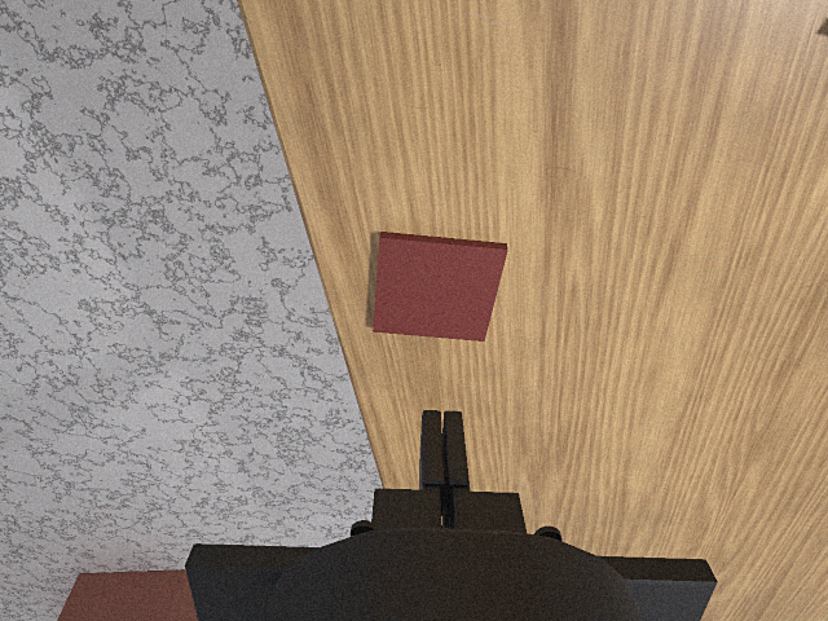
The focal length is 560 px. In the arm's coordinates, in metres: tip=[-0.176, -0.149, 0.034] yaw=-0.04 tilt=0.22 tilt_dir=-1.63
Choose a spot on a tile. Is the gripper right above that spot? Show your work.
Tile: at (436, 286)
Where the gripper would land: (437, 259)
Offset right in the image ≈ 0.001 m
Offset up in the image ≈ -0.014 m
Image right, in the arm's axes = (cos(yaw), sin(yaw)) = (cos(-0.04), sin(-0.04)) = (0.999, -0.040)
Image up, in the arm's axes = (-sin(yaw), cos(yaw)) = (0.040, 0.999)
Move = offset right · image right + offset up · image up = 0.001 · (0.999, -0.040) + (-0.014) · (0.040, 0.999) = (0.000, -0.014) m
Target = tip + move = (-0.176, -0.149) + (0.000, -0.014) = (-0.176, -0.163) m
Length of the move = √(0.000² + (-0.014)²) = 0.014 m
Lined up (within 0.02 m)? 0.014 < 0.02, so yes
